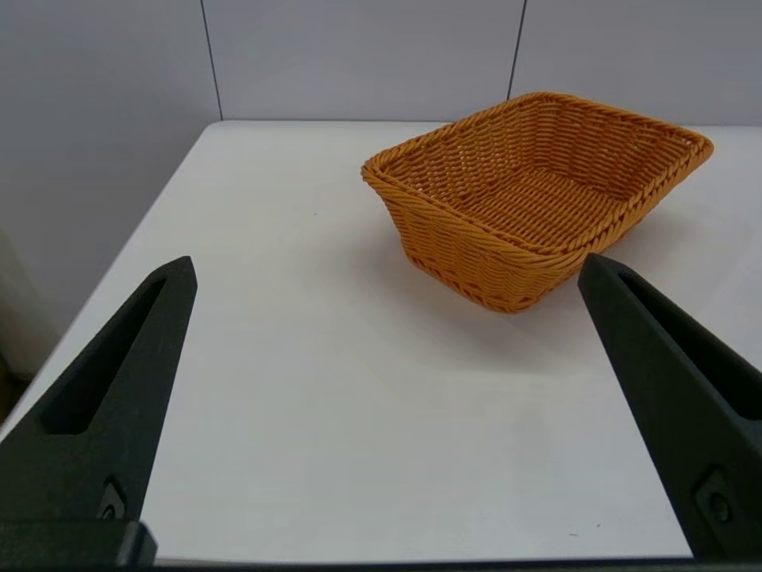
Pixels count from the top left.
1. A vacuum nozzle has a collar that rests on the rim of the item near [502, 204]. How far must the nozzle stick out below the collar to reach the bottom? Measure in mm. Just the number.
85
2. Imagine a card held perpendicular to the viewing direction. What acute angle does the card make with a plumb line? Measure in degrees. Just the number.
40
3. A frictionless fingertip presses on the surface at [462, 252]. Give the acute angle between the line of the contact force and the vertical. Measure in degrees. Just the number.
71
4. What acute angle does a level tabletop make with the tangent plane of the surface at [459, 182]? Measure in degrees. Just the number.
78
